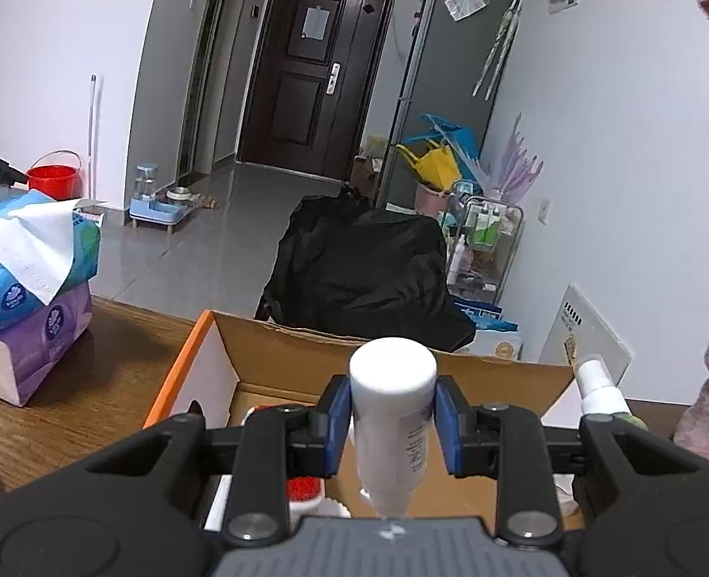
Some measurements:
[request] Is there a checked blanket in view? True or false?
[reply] false
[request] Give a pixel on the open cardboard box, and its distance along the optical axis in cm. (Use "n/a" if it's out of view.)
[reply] 219,353, 34 cm
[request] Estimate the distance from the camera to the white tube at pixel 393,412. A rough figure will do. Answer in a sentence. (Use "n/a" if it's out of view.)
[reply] The range from the camera to the white tube at pixel 393,412 is 13 cm.
